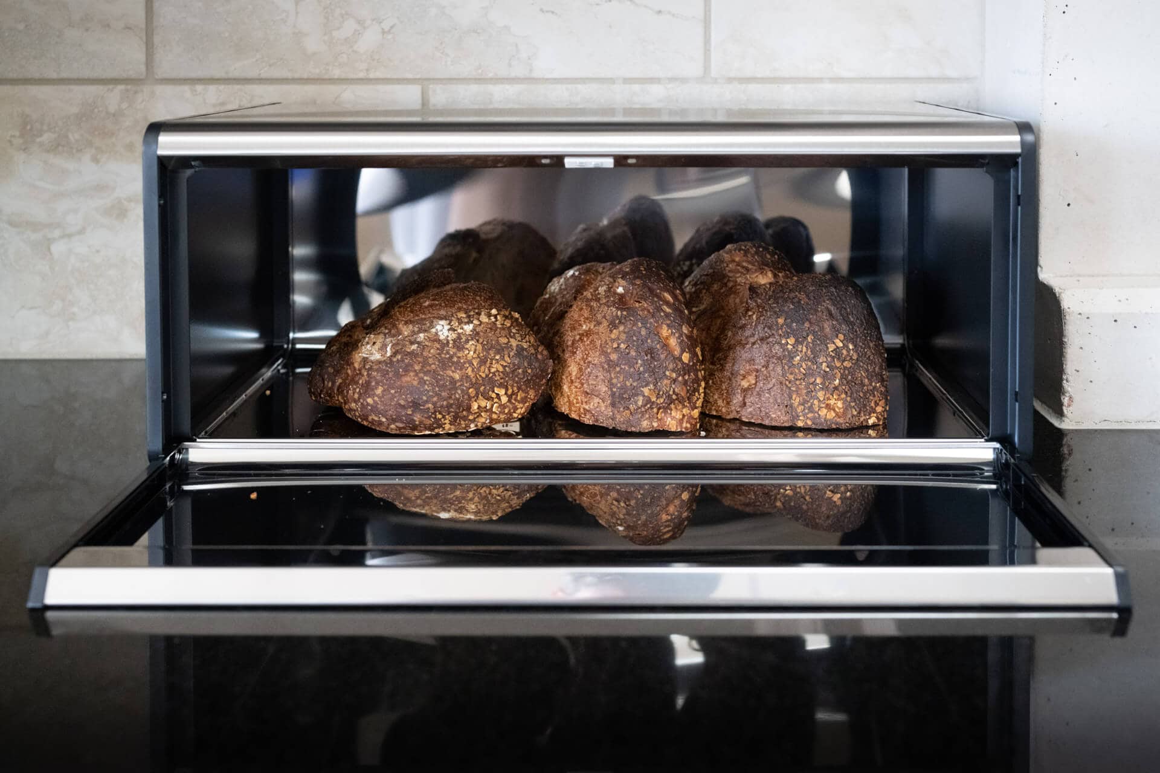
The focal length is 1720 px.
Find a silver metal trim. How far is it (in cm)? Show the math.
Position in the image: (596, 589)
Edge pixels: (44, 597), (1108, 589)
Size in pixels = √((1108 - 44)² + (597 - 589)²) = 1064 px
Actual size ≈ 44.4 cm
Distance from the camera = focal length × actual size / size in pixels = 1720 × 44.4 / 1064 = 71.8 cm
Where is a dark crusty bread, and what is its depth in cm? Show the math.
Position in the image: (446, 365)
Edge pixels: (344, 384), (541, 346)
Size in pixels = √((541 - 344)² + (384 - 346)²) = 201 px
Actual size ≈ 10.0 cm
Distance from the camera = focal length × actual size / size in pixels = 1720 × 10.0 / 201 = 85.6 cm
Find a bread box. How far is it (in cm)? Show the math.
Position in the image: (557, 477)
Edge pixels: (151, 397), (1028, 397)
Size in pixels = 1028 - 151 = 877 px
Actual size ≈ 41.3 cm
Distance from the camera = focal length × actual size / size in pixels = 1720 × 41.3 / 877 = 81.0 cm
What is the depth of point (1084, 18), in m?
0.963
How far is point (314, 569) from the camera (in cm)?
72.2
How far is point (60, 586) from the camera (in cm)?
72.1
